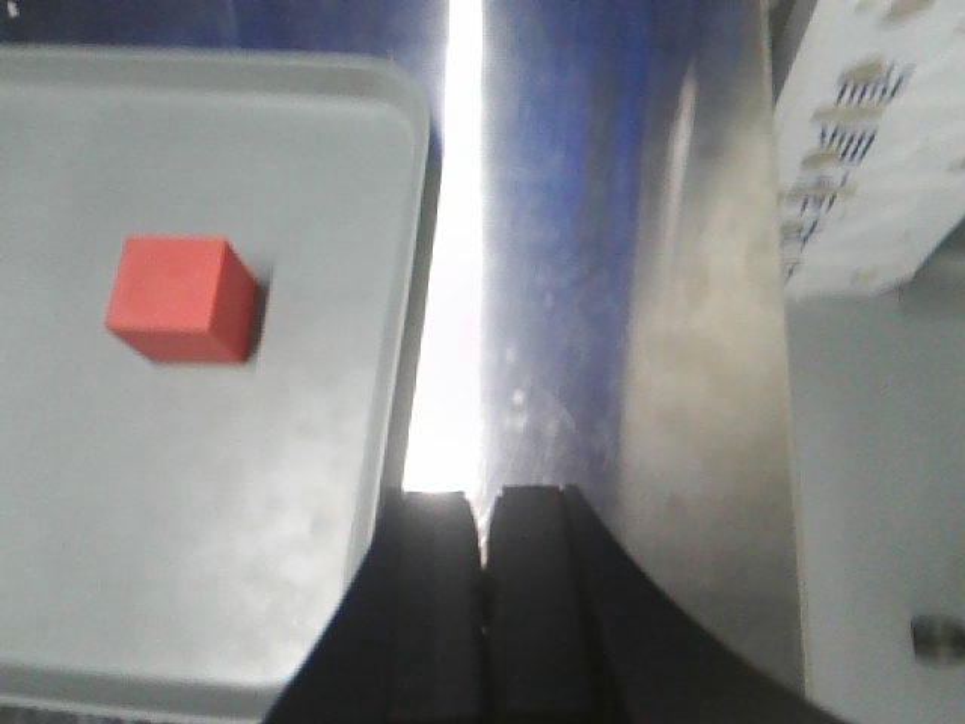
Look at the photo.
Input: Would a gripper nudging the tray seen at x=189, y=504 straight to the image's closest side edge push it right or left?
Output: left
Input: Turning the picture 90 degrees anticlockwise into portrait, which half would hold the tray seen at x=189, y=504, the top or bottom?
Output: bottom
